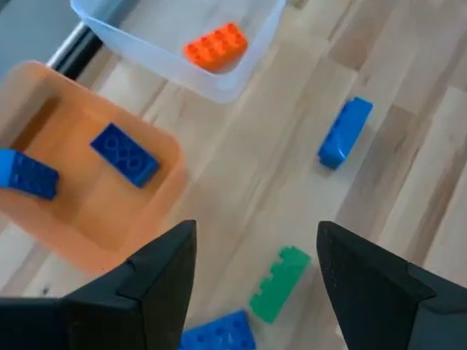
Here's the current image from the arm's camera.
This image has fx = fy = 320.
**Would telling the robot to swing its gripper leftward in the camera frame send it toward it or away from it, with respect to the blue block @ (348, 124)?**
Away from it

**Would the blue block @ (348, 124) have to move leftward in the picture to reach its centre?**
Yes

